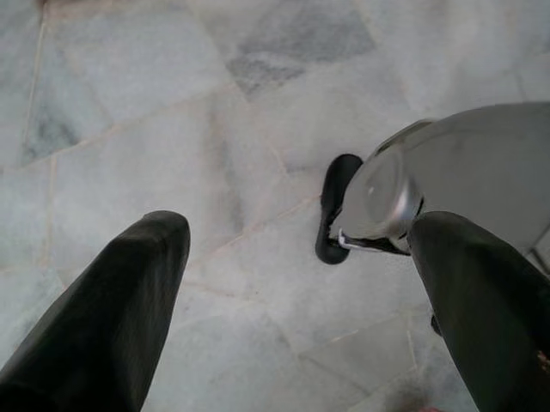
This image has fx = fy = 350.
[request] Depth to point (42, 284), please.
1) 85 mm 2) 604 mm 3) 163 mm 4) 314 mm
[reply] 2) 604 mm
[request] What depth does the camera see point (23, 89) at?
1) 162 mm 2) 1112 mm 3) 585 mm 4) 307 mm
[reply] 3) 585 mm
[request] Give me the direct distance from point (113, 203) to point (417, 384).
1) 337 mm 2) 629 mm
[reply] 2) 629 mm
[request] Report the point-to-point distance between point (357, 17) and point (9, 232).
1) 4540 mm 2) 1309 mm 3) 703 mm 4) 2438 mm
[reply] 3) 703 mm
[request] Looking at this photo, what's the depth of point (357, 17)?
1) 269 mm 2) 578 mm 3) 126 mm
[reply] 2) 578 mm
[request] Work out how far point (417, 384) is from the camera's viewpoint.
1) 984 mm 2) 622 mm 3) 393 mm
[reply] 2) 622 mm
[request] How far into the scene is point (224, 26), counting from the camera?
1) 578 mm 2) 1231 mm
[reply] 1) 578 mm
